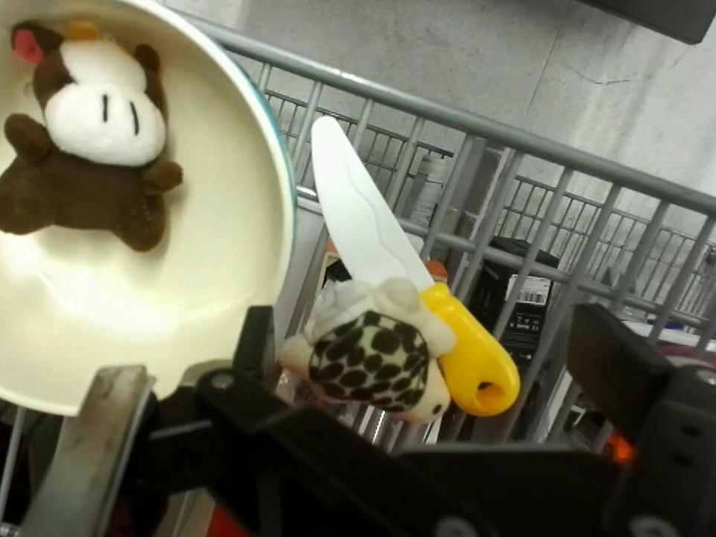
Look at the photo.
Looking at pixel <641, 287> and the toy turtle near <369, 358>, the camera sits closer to the toy turtle near <369, 358>.
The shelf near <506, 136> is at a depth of 8.0 inches.
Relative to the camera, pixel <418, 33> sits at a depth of 34.8 inches.
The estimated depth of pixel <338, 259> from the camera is 9.0 inches.
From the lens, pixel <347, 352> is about 7.7 inches away.
